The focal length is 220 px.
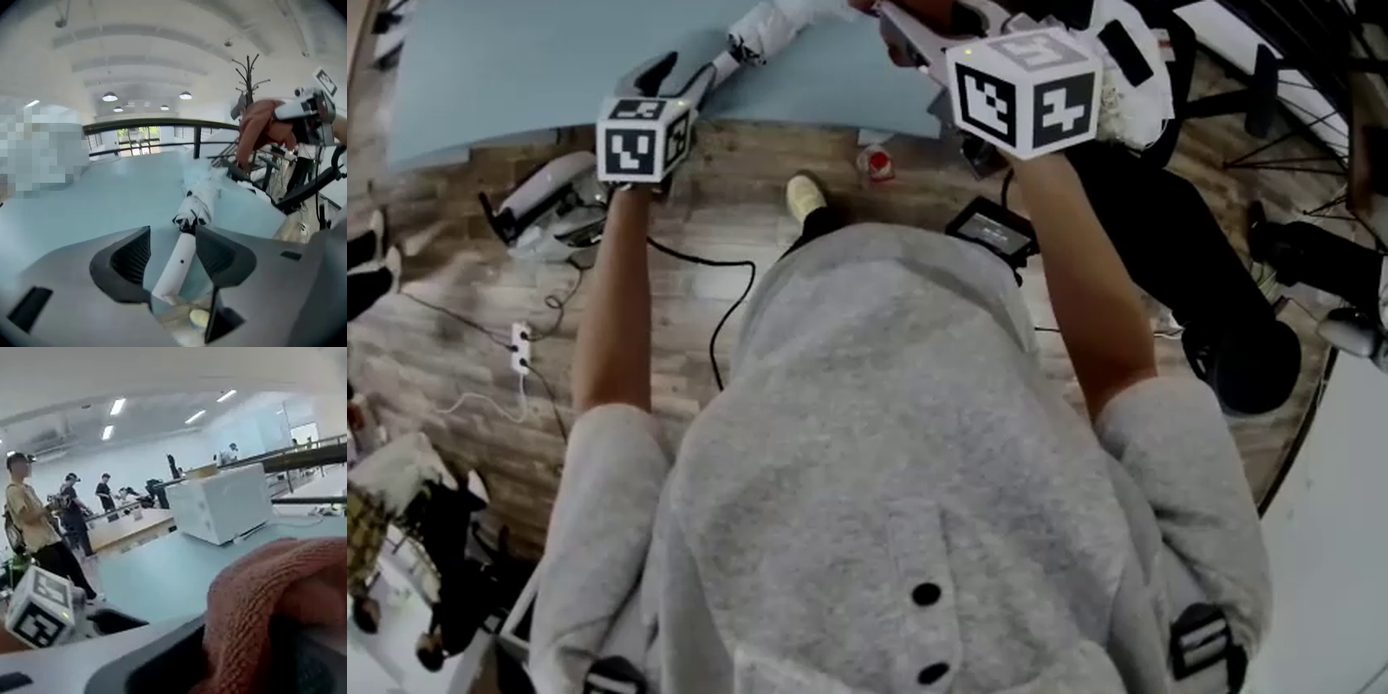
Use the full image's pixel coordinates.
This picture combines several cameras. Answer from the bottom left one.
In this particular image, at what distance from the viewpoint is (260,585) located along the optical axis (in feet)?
0.250

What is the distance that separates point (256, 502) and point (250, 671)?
2.662ft

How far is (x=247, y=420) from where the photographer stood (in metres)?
5.162

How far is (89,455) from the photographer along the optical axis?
5.934 m

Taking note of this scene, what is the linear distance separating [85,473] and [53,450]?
1085 mm

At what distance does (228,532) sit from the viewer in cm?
78.5

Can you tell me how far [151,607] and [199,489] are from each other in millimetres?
414

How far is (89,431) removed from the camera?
5808mm

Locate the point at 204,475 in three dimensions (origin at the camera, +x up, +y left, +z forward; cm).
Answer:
(19.3, -12.6, 90.9)

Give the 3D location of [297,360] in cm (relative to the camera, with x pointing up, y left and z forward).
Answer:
(338.0, -237.0, 334.9)

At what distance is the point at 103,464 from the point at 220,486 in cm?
580.9

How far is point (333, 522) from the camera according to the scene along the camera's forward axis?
24.97 inches

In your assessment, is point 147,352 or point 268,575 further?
point 147,352

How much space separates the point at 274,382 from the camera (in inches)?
127.69

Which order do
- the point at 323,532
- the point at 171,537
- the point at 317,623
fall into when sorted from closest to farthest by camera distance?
1. the point at 317,623
2. the point at 323,532
3. the point at 171,537

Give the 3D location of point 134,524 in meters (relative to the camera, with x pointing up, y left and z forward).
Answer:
(-0.032, 0.350, 1.981)

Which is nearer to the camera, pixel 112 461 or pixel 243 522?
pixel 243 522

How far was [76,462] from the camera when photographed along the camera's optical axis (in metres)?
5.903

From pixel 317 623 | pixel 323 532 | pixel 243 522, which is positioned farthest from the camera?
pixel 243 522

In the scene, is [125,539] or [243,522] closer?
[243,522]

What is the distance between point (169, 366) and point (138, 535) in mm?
2386

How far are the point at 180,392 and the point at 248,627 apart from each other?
3.398 meters

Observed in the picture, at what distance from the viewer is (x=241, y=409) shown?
5.220 metres
